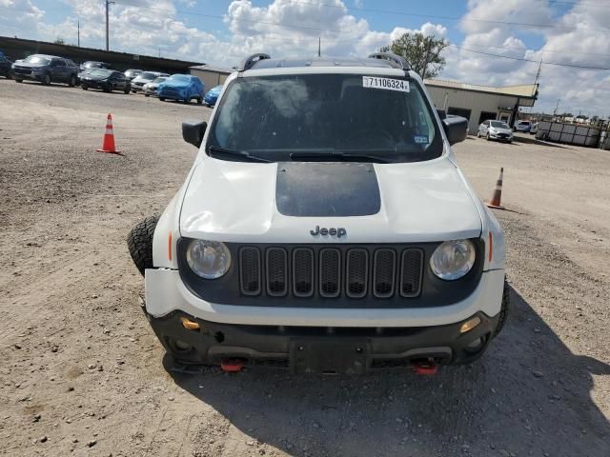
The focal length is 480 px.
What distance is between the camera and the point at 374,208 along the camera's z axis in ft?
8.87

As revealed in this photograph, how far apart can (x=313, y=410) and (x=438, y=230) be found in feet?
4.37

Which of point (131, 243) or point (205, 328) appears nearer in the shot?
point (205, 328)

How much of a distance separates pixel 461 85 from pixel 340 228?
56.8m

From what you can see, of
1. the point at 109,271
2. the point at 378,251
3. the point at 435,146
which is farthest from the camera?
the point at 109,271

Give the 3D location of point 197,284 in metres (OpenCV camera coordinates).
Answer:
(-0.59, 0.31, 2.61)

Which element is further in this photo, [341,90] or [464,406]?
[341,90]

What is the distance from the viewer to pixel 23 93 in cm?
2186

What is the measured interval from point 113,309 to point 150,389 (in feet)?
3.85

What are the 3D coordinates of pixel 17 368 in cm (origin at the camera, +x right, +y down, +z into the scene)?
(-187, 91, 310)

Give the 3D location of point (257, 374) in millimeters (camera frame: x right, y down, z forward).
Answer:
(-319, 988, 3223)

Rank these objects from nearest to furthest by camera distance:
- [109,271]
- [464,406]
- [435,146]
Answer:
1. [464,406]
2. [435,146]
3. [109,271]

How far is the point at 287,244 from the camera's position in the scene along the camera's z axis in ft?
8.26

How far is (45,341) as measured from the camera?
342 centimetres

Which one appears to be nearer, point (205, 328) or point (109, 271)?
point (205, 328)

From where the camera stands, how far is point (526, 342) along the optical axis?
3875mm

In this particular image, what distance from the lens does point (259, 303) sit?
2.54m

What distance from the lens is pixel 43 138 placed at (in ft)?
38.2

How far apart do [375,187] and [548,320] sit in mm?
2532

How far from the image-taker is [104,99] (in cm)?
2548

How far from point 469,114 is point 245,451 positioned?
156 feet

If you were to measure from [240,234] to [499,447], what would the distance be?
1877 millimetres

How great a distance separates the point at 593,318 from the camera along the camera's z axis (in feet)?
14.6
